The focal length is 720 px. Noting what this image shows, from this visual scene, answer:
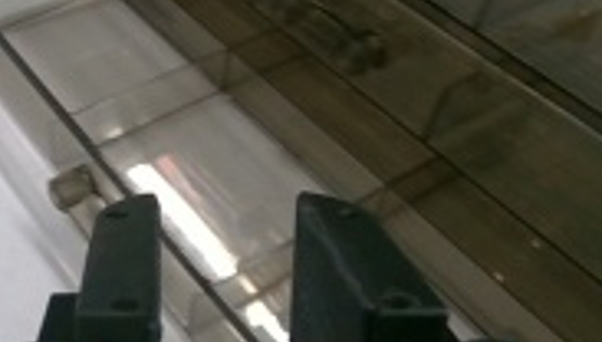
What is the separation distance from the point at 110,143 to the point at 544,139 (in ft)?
0.411

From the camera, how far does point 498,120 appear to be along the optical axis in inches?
6.88

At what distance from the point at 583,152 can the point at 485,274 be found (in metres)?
0.045

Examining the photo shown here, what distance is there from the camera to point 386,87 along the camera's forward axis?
0.196 metres

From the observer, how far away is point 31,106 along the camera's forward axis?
0.206 m

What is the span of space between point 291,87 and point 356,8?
0.039 m

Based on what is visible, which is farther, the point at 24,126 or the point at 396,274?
the point at 24,126

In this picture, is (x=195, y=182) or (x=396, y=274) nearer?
(x=396, y=274)

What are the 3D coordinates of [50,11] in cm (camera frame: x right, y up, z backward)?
(-9.6, 6.2, -26.5)

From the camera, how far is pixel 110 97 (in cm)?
23.8

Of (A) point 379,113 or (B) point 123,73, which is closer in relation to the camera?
(A) point 379,113

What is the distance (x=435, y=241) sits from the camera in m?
0.202

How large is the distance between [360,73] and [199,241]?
2.51 inches

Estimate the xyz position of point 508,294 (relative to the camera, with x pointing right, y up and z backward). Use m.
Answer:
(0.051, -0.031, -0.190)

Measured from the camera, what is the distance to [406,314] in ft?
0.235

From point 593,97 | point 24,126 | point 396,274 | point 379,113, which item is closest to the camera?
point 396,274

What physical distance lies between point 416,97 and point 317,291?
0.368ft

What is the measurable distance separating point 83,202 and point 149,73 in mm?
70

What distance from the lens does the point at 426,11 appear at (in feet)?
0.584

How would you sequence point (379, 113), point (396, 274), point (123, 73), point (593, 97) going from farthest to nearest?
point (123, 73) > point (379, 113) > point (593, 97) > point (396, 274)

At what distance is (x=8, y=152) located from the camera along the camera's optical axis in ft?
0.695

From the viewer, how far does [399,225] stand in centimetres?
21.0

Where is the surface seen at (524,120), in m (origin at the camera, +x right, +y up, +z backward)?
(0.048, 0.011, -0.169)
